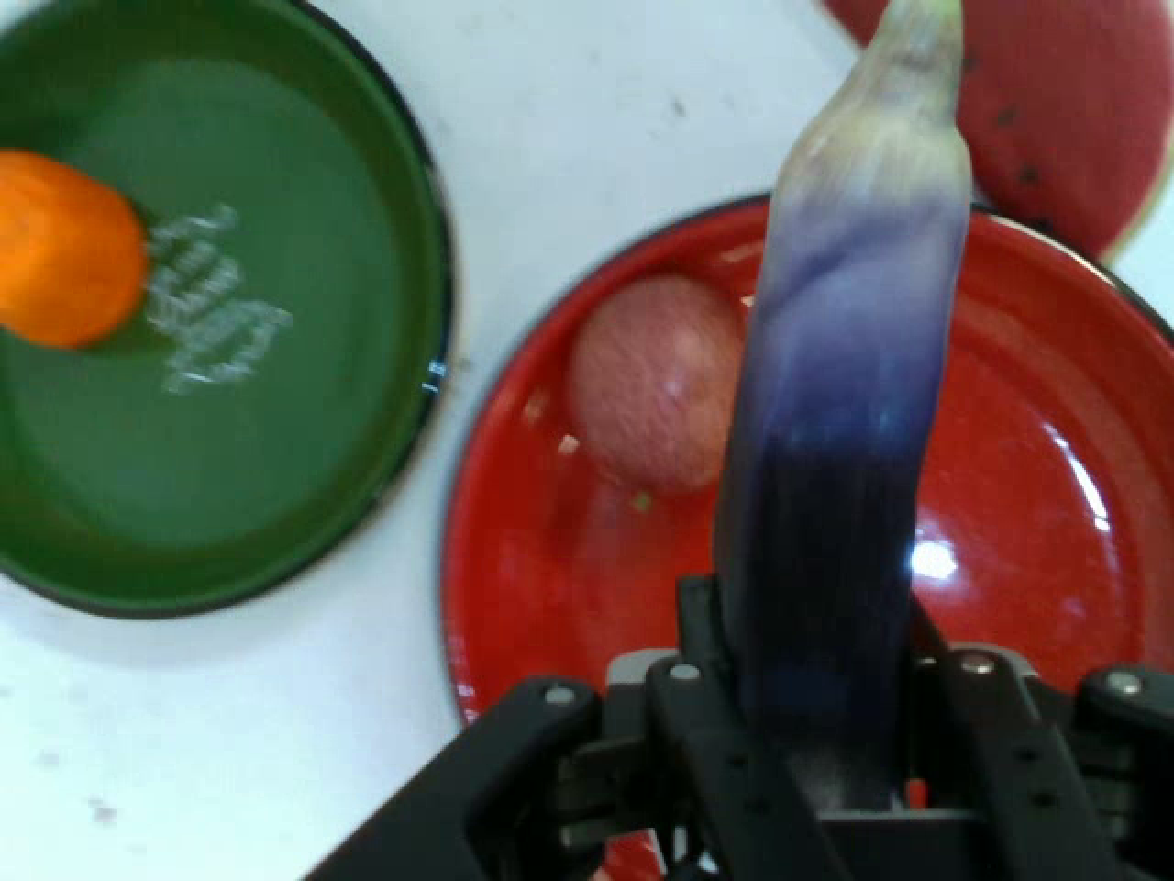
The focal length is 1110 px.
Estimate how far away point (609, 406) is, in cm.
34.2
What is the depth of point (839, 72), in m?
0.375
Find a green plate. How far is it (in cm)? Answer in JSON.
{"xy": [274, 478], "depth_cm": 40.2}
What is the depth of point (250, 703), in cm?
40.2
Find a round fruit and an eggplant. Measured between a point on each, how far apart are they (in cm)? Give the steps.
Round fruit: at (655, 375), depth ≈ 32.6 cm
Eggplant: at (852, 402), depth ≈ 13.6 cm
Offset across the image ≈ 1.9 cm
Depth offset = 32.6 - 13.6 = 19.0 cm
Straight-line distance = sqrt(offset across the image^2 + depth offset^2) = sqrt(1.9^2 + 19.0^2) = 19.1 cm
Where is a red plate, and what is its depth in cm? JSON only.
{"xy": [1044, 498], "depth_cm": 35.0}
